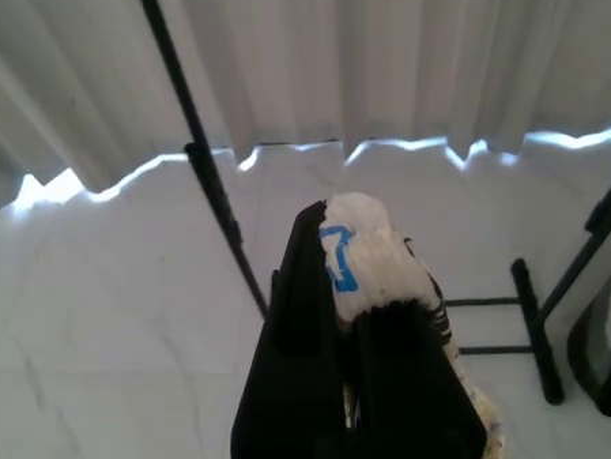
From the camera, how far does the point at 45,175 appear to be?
5.331ft

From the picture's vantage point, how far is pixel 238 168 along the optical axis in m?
1.635

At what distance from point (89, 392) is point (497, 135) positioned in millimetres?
1506

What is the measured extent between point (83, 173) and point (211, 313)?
2.374 feet

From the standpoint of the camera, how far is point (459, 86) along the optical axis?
1378mm

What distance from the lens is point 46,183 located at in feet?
5.399

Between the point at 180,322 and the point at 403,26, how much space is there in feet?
3.487

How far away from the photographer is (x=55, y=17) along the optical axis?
1190mm

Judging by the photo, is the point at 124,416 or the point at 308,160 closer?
the point at 124,416

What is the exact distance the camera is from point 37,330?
1.327 meters

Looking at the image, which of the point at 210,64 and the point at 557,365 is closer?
the point at 557,365

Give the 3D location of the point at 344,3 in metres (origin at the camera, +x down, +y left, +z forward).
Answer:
(-0.601, -0.104, 1.174)

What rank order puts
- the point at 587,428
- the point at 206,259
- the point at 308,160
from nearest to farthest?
1. the point at 587,428
2. the point at 206,259
3. the point at 308,160

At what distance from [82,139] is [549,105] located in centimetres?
156.7

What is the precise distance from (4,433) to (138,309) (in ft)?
1.508

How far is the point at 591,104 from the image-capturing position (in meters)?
1.430

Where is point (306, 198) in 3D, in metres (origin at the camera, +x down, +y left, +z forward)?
(-0.107, -0.004, 1.524)

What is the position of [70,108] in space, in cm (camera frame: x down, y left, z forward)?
(-39.5, 76.7, 141.1)

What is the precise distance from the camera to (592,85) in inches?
53.98

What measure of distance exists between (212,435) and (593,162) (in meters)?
1.474

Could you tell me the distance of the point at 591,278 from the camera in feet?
4.206

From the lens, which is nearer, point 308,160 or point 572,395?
point 572,395

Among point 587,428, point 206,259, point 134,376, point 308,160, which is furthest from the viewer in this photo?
point 308,160
